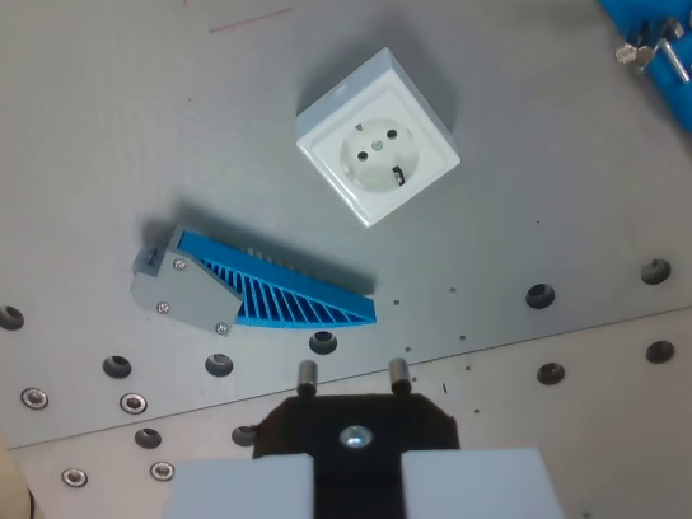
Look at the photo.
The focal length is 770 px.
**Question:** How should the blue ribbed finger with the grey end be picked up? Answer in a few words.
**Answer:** Gently, by its rigid grey end.

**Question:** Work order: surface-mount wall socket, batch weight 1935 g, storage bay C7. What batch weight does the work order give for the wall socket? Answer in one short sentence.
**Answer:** The work order gives a batch weight of 1935 g.

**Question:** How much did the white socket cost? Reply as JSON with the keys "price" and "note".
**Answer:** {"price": null, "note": "The photo does not show what the socket cost."}

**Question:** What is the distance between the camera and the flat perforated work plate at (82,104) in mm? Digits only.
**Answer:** 419

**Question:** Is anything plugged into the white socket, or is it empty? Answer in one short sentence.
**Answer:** The white socket is empty, with nothing plugged in.

